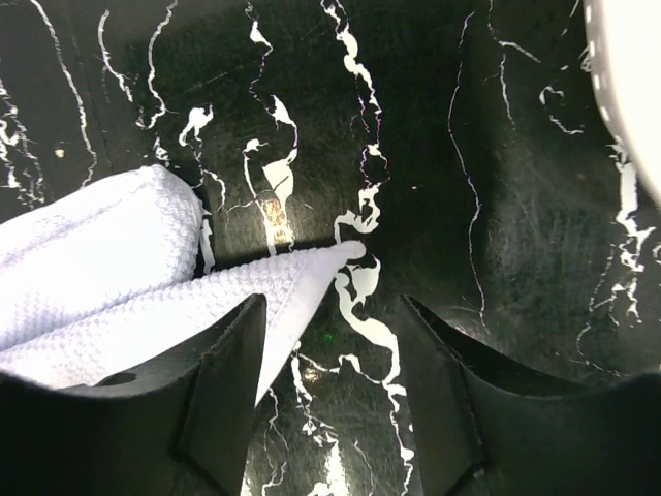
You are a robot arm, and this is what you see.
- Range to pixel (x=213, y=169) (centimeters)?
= 19.5
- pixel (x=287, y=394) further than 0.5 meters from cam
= No.
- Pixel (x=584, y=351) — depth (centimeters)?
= 18.0
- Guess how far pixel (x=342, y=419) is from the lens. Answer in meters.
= 0.215
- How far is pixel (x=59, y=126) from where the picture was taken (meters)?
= 0.206
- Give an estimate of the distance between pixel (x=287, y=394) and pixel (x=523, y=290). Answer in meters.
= 0.130
